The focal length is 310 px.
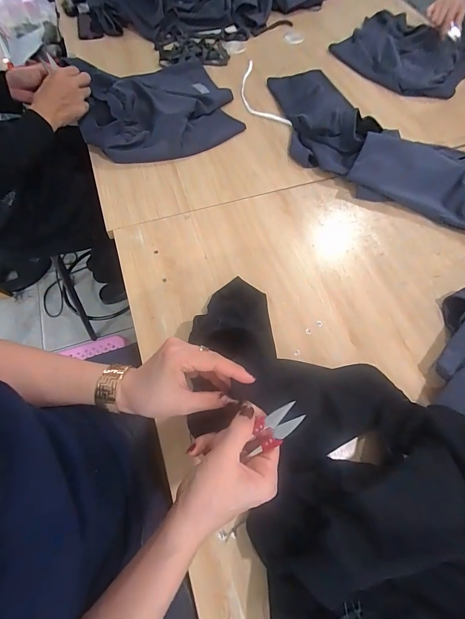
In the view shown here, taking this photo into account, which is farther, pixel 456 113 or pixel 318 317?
pixel 456 113

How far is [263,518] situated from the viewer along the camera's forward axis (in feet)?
1.37

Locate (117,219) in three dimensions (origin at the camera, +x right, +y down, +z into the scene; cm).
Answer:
(-23.4, -18.7, 60.2)

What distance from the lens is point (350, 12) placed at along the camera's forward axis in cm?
94.1

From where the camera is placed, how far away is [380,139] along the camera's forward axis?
65.8 cm

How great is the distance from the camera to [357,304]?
0.58 metres

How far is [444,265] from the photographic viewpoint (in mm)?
623

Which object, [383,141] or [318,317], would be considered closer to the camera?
[318,317]

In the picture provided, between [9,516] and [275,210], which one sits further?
[275,210]

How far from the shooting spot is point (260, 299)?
22.23 inches

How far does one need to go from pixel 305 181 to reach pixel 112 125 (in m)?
0.45

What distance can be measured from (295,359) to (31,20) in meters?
1.60

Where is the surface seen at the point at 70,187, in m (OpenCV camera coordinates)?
(-0.382, -0.293, 0.688)

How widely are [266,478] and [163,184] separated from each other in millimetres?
598

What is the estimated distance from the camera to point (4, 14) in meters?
1.10

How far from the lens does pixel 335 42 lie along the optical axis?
89.9cm

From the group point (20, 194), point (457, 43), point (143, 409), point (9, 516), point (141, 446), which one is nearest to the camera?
point (9, 516)

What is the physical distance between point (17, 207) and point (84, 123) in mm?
243

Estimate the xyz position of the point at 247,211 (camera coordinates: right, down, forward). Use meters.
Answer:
(0.028, -0.216, 0.651)

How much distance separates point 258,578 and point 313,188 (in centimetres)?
68.1

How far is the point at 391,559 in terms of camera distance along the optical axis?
33.0 cm

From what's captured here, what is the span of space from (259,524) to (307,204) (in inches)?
22.54

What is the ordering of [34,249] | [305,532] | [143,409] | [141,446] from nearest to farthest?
1. [143,409]
2. [305,532]
3. [141,446]
4. [34,249]
